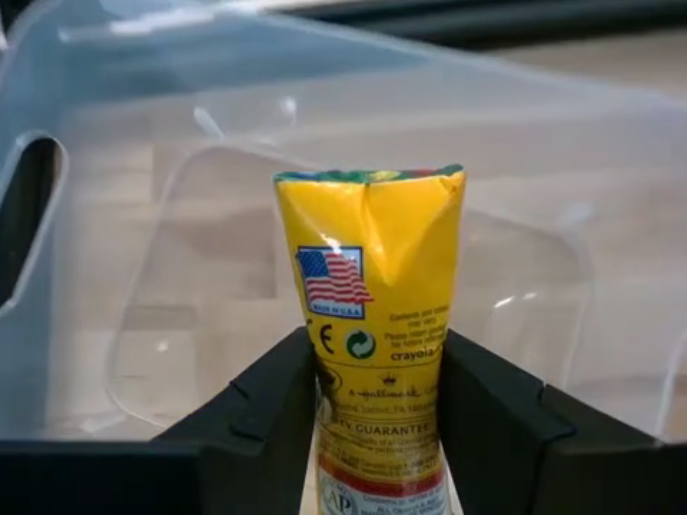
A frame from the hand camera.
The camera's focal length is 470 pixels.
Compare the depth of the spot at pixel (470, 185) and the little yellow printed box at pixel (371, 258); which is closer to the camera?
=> That's the little yellow printed box at pixel (371, 258).
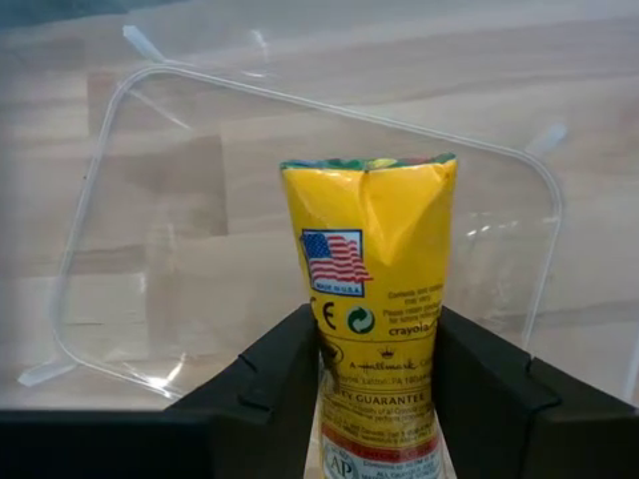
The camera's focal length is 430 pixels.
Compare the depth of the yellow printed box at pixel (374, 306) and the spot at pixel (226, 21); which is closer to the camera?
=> That's the yellow printed box at pixel (374, 306).
